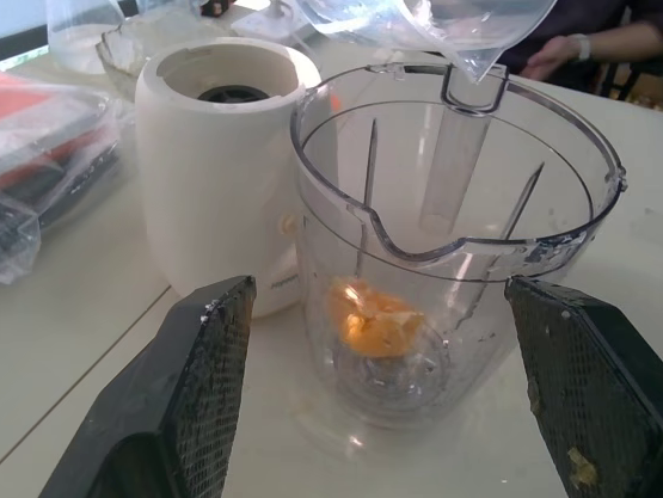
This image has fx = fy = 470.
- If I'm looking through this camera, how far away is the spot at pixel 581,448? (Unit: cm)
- 7.2 cm
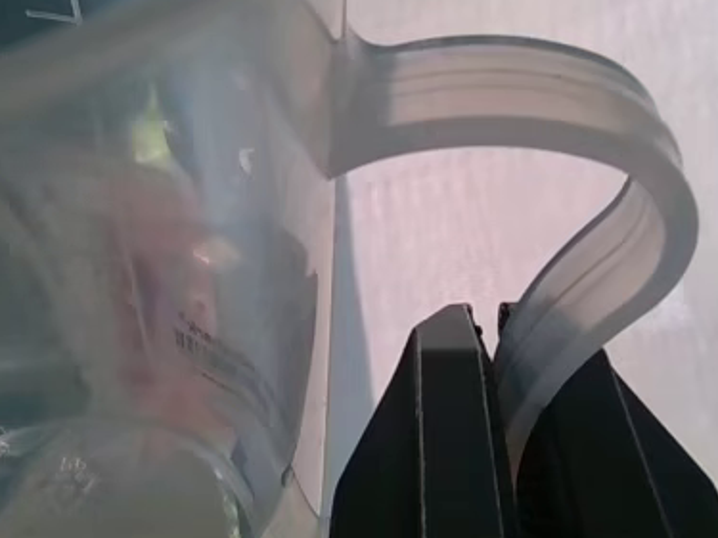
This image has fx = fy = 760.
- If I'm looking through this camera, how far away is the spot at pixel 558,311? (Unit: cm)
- 7.3 cm
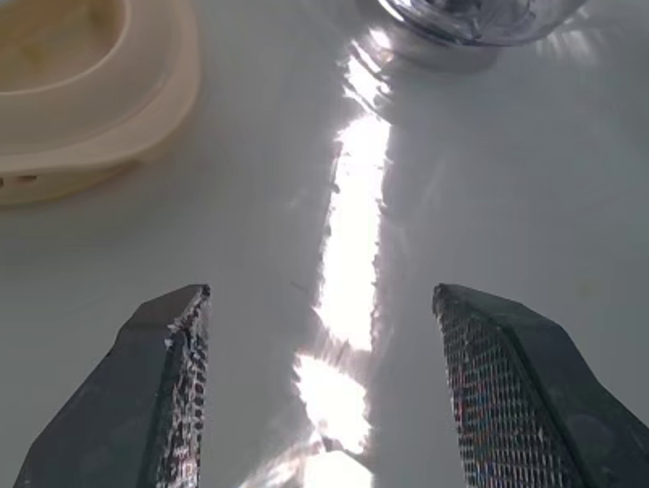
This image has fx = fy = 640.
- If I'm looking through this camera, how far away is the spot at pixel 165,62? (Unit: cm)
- 20.7 cm
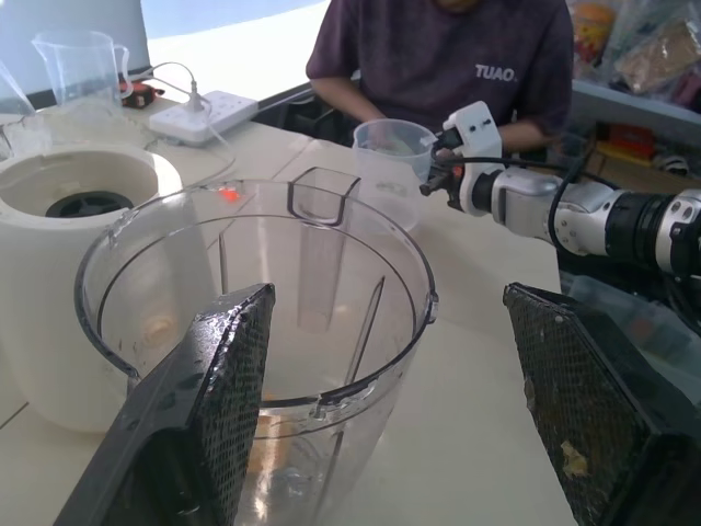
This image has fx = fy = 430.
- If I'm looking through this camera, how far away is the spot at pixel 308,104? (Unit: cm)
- 106.1 cm
